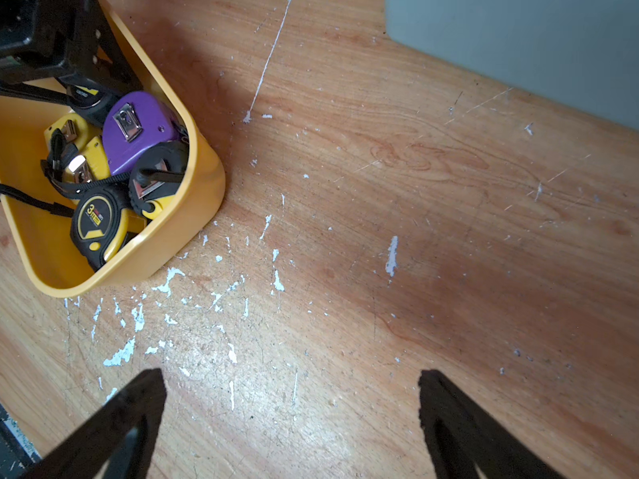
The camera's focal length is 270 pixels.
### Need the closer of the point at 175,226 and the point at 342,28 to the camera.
Pretty sure it's the point at 175,226.

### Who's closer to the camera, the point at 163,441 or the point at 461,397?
the point at 461,397

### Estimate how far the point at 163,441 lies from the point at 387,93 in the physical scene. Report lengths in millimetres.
Roughly 321 mm.

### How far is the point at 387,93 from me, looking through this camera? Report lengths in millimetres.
225 mm, roughly.

